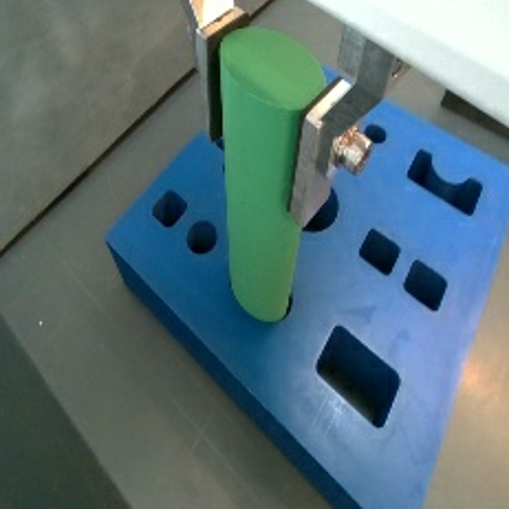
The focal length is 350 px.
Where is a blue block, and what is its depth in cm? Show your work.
Location: (358, 386)
Endpoints: (113, 227), (473, 338)
Size in the image = sqrt((473 - 113)^2 + (338 - 227)^2) = 377 px
True size: about 24.6 cm
Distance = focal length * true size / size in the image = 350 * 24.6 / 377 = 22.8 cm
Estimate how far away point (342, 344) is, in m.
0.227
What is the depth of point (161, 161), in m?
0.352
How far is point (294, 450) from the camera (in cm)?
20.2
